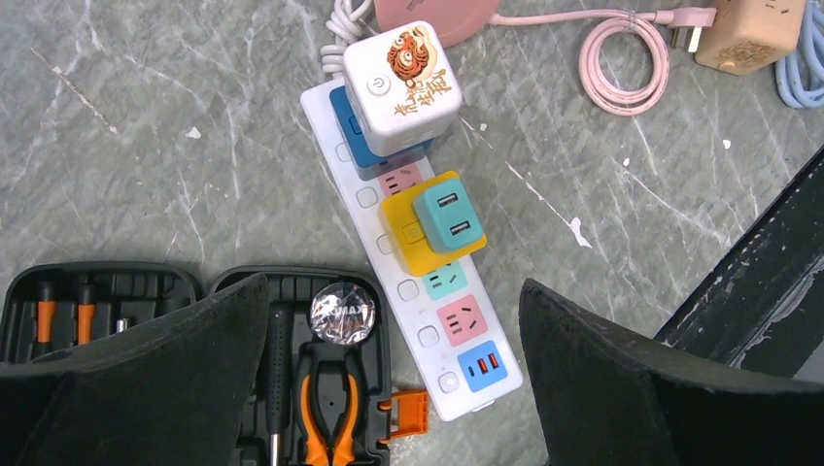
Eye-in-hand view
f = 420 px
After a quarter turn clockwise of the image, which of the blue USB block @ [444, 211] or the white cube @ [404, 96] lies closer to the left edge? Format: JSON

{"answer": "the blue USB block"}

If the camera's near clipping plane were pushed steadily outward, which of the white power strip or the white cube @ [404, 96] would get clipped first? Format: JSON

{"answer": "the white cube"}

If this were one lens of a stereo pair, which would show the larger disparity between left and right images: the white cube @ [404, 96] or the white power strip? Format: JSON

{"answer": "the white cube"}

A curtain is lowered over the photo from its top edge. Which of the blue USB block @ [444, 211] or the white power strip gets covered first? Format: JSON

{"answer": "the blue USB block"}

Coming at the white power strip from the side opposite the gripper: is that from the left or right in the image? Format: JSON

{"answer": "right"}

